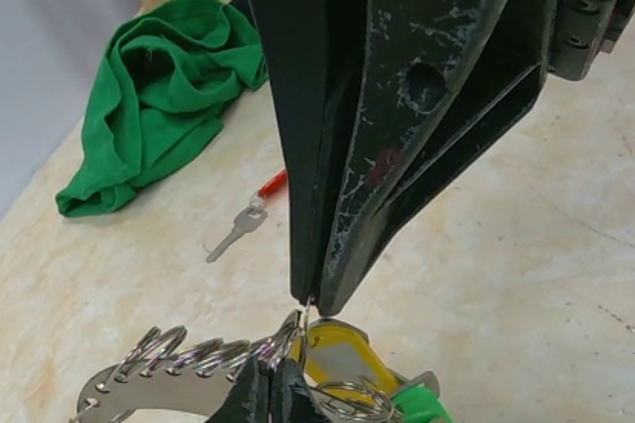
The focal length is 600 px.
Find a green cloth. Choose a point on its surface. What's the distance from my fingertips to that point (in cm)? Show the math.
Where the fingertips would meet: pixel (273, 375), depth ≈ 14.9 cm
Green cloth: pixel (186, 59), depth ≈ 50.0 cm
Forward = object depth − fingertip depth = 50.0 − 14.9 = 35.1 cm
Right of the fingertips ≈ -7.1 cm
Down from the fingertips ≈ -21.9 cm
Distance = √(forward² + right² + down²) = √(35.1² + (-7.1)² + (-21.9)²) = 42.0 cm
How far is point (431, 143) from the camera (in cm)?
13.3
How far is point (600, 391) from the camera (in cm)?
23.1
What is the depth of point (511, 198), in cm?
31.5
